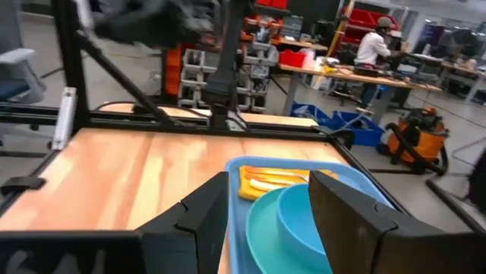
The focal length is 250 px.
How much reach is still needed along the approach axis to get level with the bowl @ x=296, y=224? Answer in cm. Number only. 24.2
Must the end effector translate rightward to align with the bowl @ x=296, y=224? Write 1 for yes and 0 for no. 1
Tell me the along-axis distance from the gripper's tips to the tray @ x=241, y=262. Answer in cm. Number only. 18.4
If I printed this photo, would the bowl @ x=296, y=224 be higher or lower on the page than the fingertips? lower
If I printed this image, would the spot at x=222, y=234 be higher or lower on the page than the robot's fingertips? lower
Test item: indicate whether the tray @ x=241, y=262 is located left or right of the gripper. left
